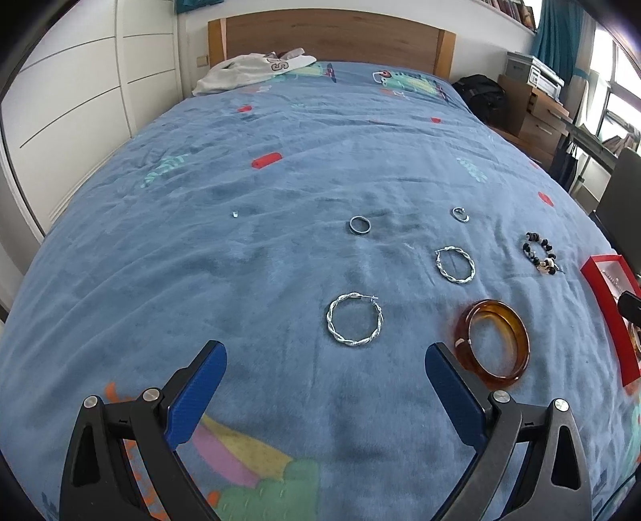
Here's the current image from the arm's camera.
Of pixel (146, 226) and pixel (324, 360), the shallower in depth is pixel (324, 360).
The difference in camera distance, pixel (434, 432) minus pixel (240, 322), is -0.04 m.
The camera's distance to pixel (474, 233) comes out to 0.23 m.
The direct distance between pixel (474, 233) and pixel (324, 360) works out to 0.21 m.
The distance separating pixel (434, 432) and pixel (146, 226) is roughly 0.33 m.
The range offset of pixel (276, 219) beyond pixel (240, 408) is 0.10 m.
